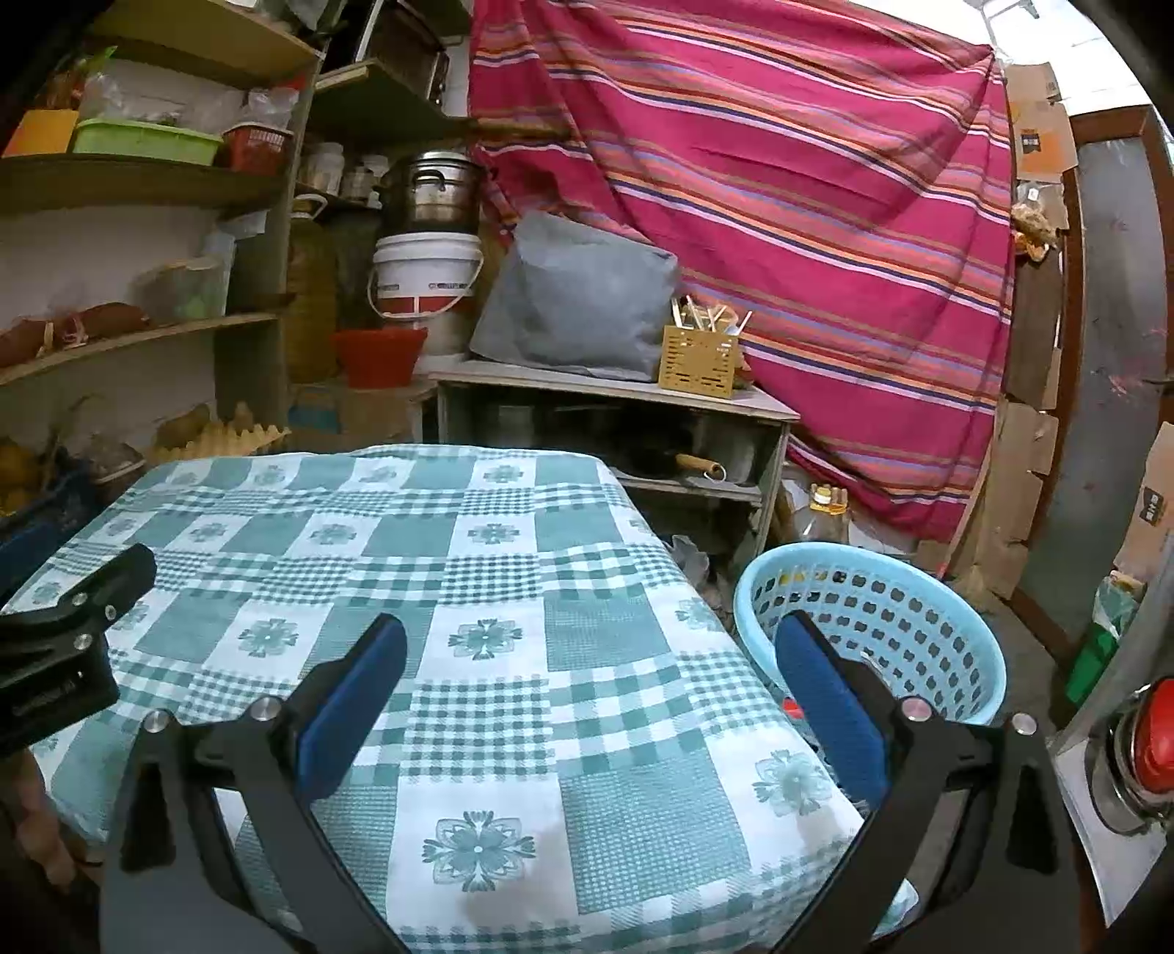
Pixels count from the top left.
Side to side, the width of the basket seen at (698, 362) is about 0.154 meters.
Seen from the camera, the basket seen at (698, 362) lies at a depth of 0.874 meters.
